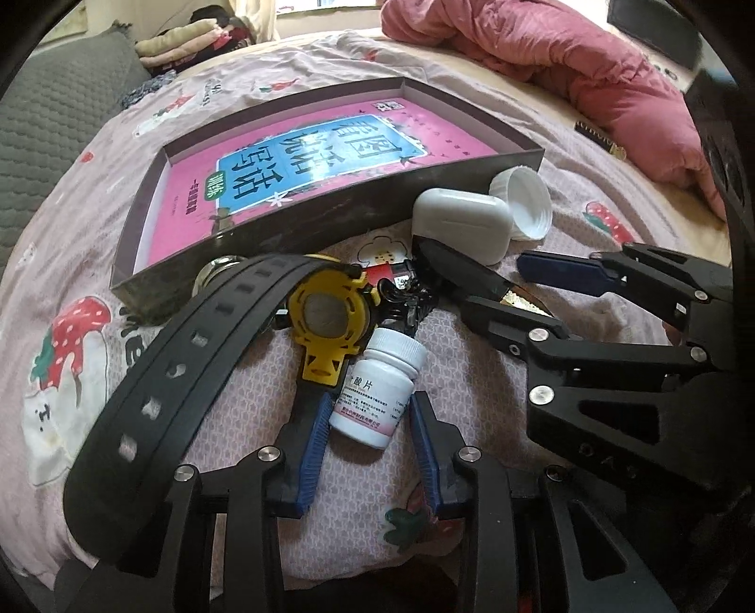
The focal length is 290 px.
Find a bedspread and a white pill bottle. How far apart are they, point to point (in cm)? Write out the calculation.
Bedspread: pixel (352, 516), depth: about 10.6 cm
White pill bottle: pixel (378, 386), depth: about 10.7 cm
Difference in the image plane: about 6.1 cm
Depth difference = 10.7 - 10.6 = 0.1 cm
Distance = sqrt(difference in the image plane^2 + depth difference^2) = sqrt(6.1^2 + 0.1^2) = 6.1 cm
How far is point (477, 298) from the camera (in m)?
0.129
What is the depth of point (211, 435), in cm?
11.2
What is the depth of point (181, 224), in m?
0.177
